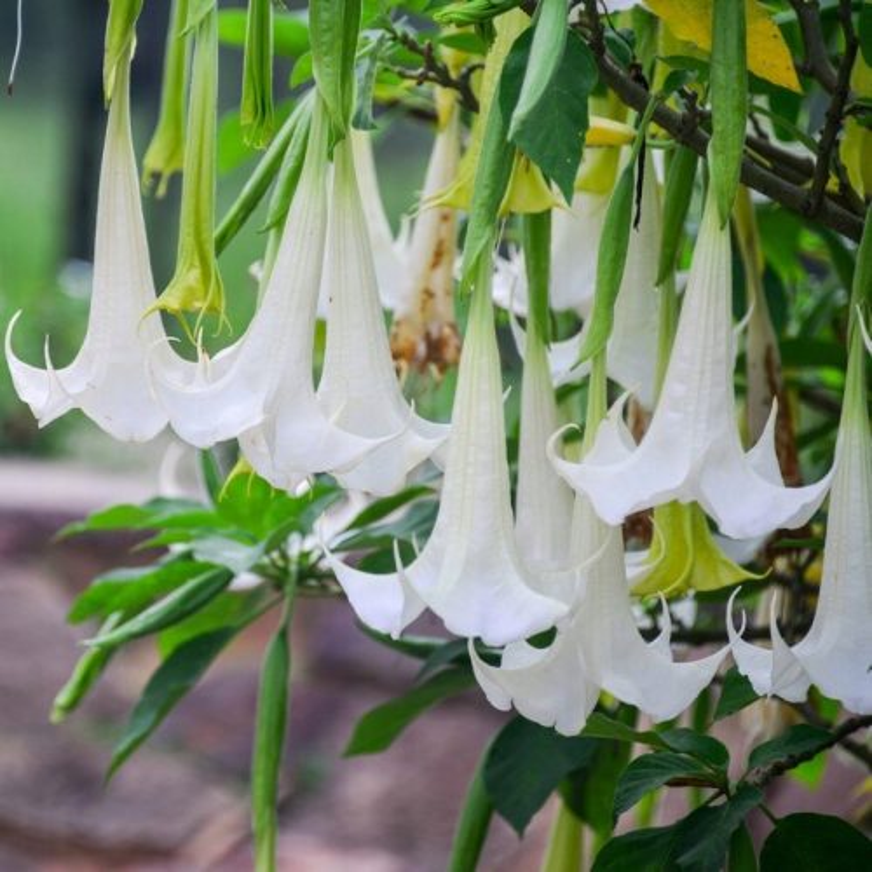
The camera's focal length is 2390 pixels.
What is the true 3D distance from the green leaf located at <558, 117> to the branch located at <700, 147>?
1) 0.2 metres
2) 0.1 metres
1) 0.2 metres
Would the flower tube located at <271, 360> go between two walls 0.3 metres apart?
1) No
2) Yes
2) Yes
